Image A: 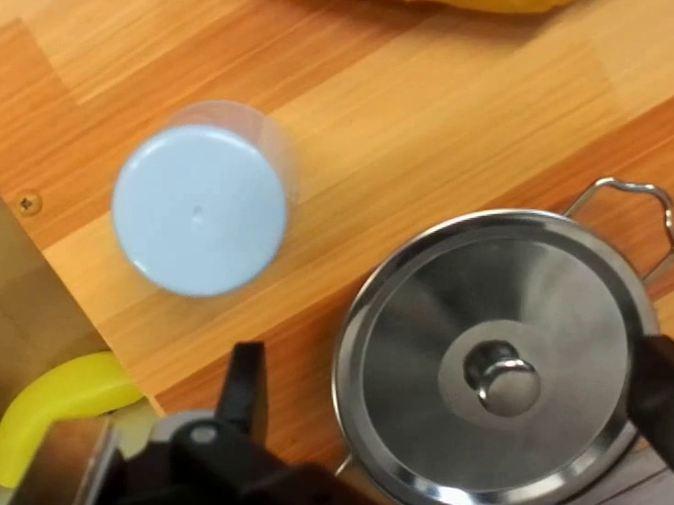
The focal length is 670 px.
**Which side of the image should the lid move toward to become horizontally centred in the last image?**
right

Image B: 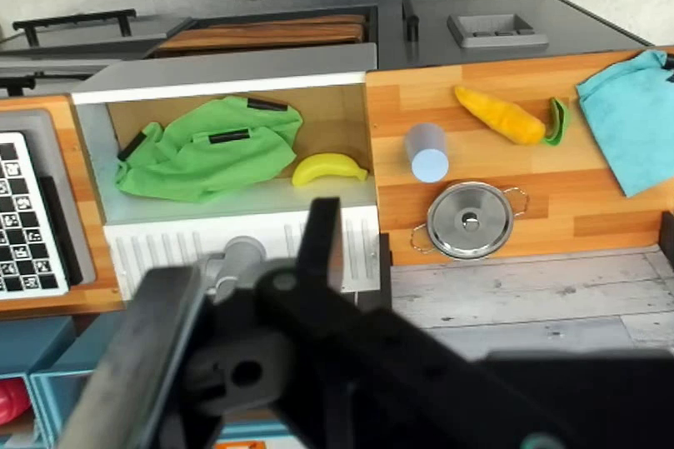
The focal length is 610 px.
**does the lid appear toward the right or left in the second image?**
right

